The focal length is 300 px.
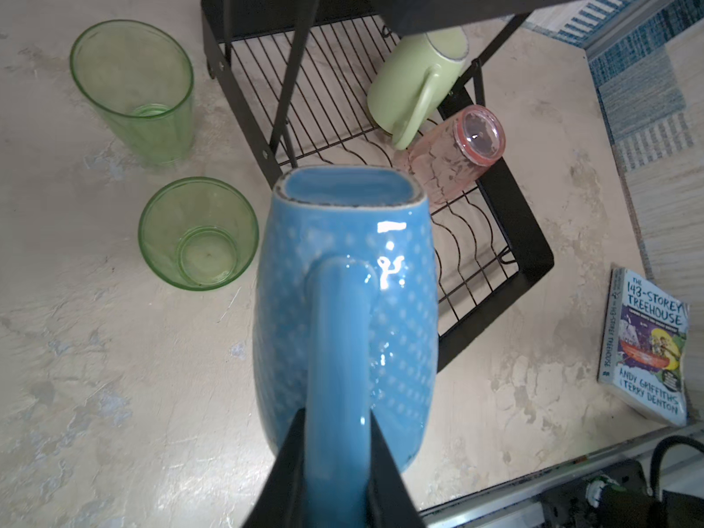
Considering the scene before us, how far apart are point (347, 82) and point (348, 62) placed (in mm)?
32

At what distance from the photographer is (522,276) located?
423 millimetres

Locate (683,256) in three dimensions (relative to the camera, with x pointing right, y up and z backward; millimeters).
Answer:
(610, 14, -579)

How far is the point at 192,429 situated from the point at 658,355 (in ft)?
2.240

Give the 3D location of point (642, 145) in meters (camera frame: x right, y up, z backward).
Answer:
(0.588, 0.227, -0.628)

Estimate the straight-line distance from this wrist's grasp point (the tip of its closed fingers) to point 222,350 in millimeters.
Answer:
229

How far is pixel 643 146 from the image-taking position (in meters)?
0.627

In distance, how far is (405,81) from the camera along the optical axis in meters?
0.327

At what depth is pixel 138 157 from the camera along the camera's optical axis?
11.29 inches

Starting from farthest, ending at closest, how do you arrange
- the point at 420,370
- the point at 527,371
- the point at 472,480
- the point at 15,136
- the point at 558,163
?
1. the point at 558,163
2. the point at 527,371
3. the point at 472,480
4. the point at 15,136
5. the point at 420,370

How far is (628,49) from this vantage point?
64.4 cm

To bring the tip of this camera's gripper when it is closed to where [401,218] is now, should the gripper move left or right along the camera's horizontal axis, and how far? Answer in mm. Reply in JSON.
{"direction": "right", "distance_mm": 18}

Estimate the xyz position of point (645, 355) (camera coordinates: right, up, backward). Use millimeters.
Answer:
(463, -135, -499)

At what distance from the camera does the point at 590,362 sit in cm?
48.2

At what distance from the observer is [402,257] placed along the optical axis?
0.273 feet

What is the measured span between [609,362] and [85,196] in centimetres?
71.0

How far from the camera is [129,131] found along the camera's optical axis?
23.0 cm

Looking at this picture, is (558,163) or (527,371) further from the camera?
(558,163)

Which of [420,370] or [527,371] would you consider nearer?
[420,370]

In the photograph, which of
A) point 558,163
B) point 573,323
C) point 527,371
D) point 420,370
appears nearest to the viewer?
point 420,370

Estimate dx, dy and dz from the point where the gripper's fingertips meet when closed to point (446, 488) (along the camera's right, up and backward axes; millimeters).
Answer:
(114, -194, -257)

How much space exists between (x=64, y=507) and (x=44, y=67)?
1.225 feet

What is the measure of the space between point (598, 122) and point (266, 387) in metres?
0.819

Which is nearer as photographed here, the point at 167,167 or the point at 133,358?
the point at 133,358

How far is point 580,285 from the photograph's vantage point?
50.9 centimetres

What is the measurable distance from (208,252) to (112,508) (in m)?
0.214

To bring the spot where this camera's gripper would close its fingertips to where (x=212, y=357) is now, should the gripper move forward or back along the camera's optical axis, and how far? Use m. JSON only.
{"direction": "forward", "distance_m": 0.186}
